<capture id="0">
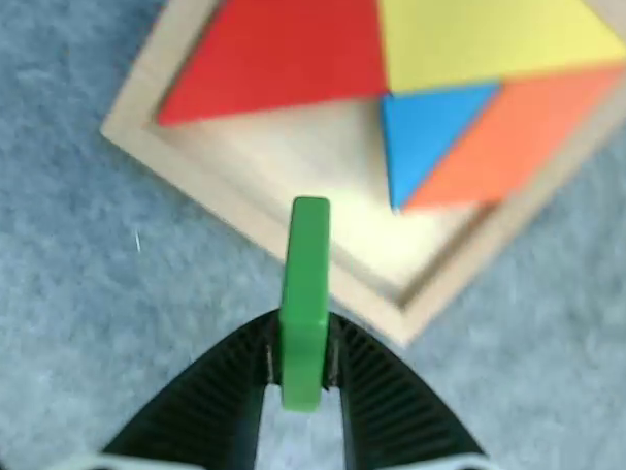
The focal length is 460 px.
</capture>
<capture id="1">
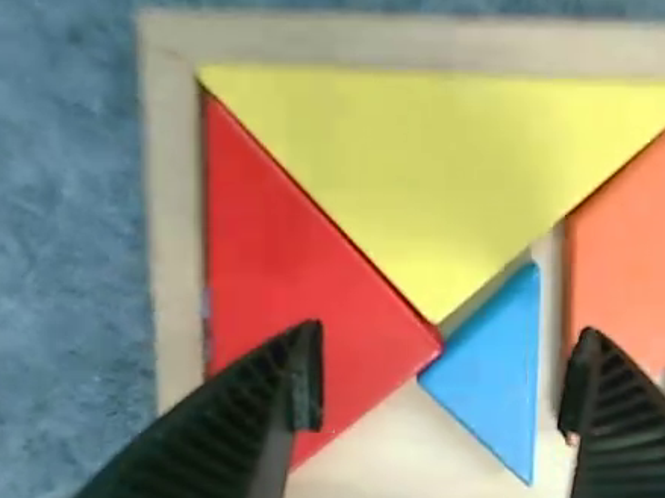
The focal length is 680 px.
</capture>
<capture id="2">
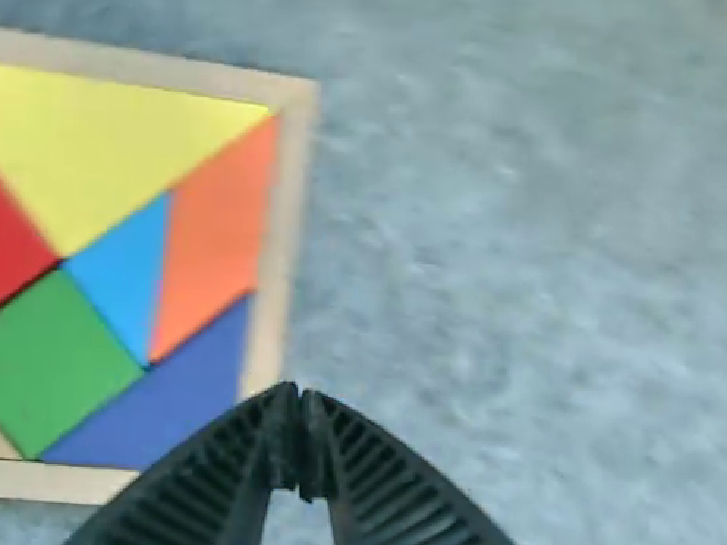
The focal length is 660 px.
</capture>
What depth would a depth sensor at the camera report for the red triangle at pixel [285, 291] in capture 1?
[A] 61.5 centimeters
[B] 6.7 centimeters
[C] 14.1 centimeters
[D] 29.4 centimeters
C
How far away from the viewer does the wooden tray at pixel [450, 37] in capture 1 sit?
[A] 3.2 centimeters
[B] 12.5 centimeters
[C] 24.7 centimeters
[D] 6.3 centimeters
B
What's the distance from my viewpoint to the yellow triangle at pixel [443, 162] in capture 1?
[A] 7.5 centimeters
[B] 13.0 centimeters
B
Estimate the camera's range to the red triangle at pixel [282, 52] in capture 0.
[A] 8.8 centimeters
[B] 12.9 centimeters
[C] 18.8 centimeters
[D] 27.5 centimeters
B
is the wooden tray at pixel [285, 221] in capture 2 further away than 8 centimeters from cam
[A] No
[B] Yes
B
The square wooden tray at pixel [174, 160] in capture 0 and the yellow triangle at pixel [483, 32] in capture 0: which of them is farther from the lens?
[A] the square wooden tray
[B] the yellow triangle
A
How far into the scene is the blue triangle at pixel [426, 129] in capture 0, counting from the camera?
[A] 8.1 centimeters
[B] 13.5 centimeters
B
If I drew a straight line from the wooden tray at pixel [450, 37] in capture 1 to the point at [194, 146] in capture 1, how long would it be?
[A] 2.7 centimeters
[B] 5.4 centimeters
B
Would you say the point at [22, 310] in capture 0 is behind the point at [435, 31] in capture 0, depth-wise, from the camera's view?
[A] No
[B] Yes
B
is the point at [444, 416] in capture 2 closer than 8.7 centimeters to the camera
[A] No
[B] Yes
A
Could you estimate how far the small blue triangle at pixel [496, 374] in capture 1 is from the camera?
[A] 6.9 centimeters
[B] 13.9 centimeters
B
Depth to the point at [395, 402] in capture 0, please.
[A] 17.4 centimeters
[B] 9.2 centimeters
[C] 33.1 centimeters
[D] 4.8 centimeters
B
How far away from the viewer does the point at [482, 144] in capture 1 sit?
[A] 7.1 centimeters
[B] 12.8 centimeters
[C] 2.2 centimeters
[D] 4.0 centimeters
B
